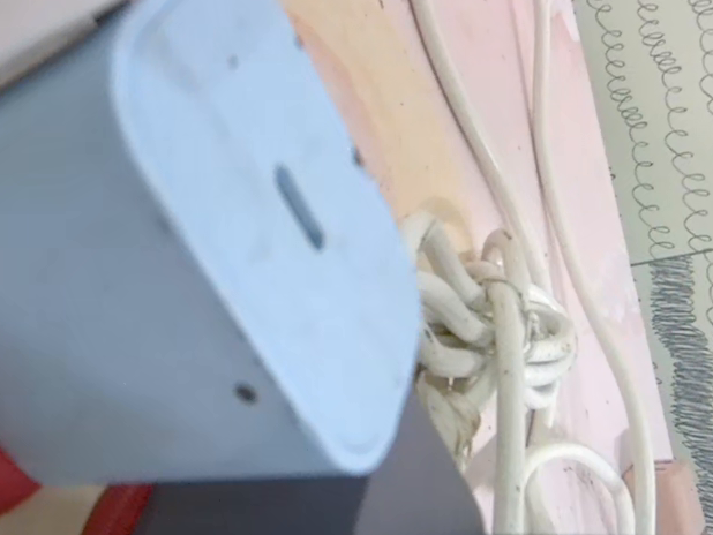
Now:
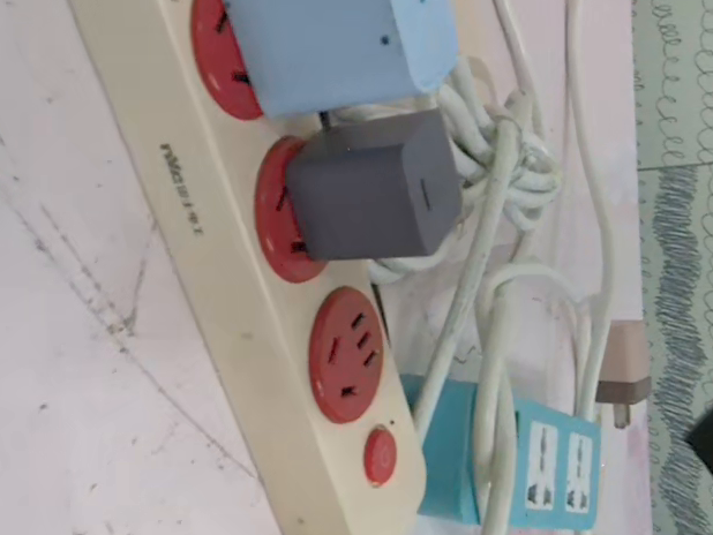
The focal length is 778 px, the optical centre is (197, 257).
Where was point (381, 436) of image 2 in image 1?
out of view
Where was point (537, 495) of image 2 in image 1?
out of view
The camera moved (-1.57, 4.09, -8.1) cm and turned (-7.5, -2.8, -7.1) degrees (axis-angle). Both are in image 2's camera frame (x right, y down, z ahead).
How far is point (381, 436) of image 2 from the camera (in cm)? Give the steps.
In image 1: out of view, so can't triangulate
Estimated depth ~ 23.6 cm
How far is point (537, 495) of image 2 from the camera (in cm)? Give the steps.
In image 1: out of view, so can't triangulate
Estimated depth ~ 33.3 cm
